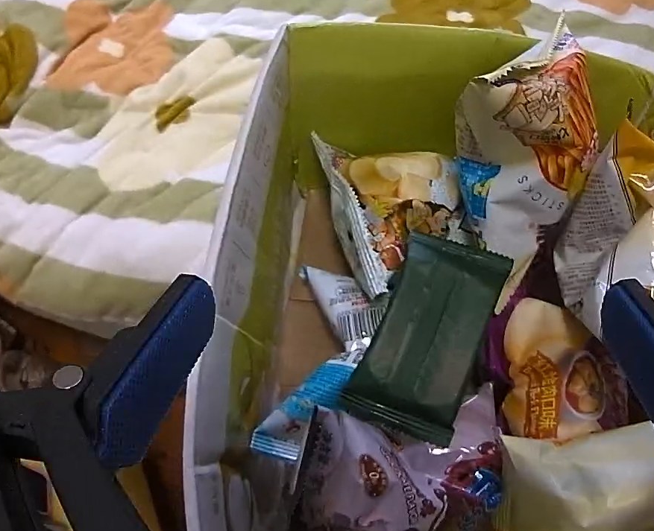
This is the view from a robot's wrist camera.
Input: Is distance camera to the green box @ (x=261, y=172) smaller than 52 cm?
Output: yep
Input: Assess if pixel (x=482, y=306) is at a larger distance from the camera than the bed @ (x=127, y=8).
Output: nope
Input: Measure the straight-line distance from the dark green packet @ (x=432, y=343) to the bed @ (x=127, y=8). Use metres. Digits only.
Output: 0.773
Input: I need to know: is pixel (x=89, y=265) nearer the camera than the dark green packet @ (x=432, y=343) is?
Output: nope
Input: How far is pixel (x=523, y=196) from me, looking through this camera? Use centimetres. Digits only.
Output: 20.4
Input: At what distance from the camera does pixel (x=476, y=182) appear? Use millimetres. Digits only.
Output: 216
